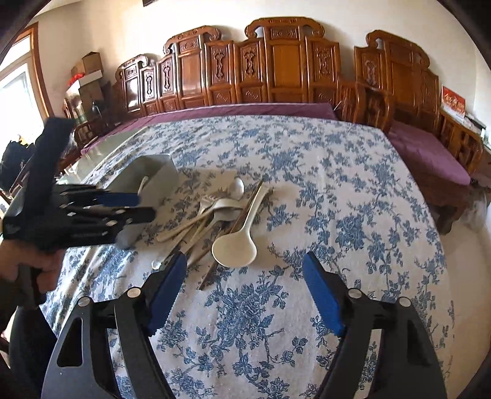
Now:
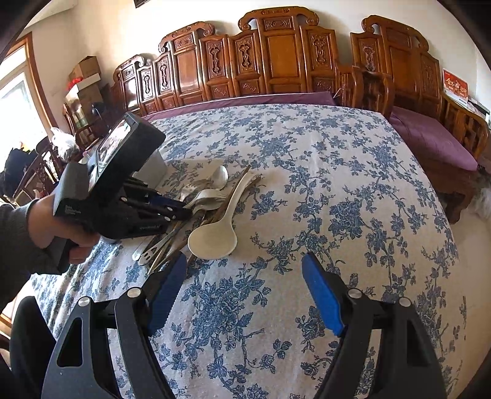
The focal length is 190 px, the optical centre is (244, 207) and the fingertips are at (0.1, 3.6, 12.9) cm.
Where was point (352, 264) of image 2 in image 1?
[356, 272]
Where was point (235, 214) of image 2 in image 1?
[252, 225]
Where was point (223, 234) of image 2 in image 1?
[243, 244]
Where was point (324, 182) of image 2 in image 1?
[330, 198]
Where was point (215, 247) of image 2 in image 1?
[237, 256]
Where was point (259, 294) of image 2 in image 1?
[278, 298]
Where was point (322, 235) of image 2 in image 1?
[330, 246]
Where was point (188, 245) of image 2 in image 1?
[213, 254]
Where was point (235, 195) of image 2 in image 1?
[253, 208]
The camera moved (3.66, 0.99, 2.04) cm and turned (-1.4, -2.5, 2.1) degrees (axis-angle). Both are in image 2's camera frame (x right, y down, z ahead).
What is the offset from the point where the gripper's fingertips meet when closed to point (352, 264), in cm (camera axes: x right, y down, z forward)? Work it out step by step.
Match in image 1: (356, 272)
Lens distortion: too large to triangulate
Depth ~ 17.8 cm
Right of the camera ~ 12.0 cm
Down from the camera ~ 6.3 cm
From the fingertips = (right, down, depth) - fingertips = (12.0, 6.3, 17.8) - (0.1, 3.6, 12.9) = (11.9, 2.7, 4.9) cm
Between the fingers? no
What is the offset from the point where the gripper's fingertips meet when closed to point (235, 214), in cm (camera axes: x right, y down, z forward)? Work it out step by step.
Match in image 1: (252, 225)
Lens distortion: small
Without the rotation = (252, 225) rotated by (1.4, 2.5, -2.1) degrees = (261, 220)
Shift in x = 261 - 235 = 26 px
Pixels from centre = 261 - 244 = 17 px
Depth = (focal length * move right - pixels from centre * move ahead) / shift = (190 * 3.66 - 17 * 2.04) / 26 = (695.4 - 34.68) / 26 = 660.72 / 26 = 25.4 cm
Right of the camera = (x - centre x) * depth / focal length = (235 - 244) * 25.4 / 190 = -1.2 cm
Down from the camera = (y - centre y) * depth / focal length = (214 - 207) * 25.4 / 190 = 0.9 cm
From the fingertips = (right, down, depth) - fingertips = (-1.2, 0.9, 25.4) - (0.1, 3.6, 12.9) = (-1.3, -2.7, 12.5) cm
Between the fingers? no
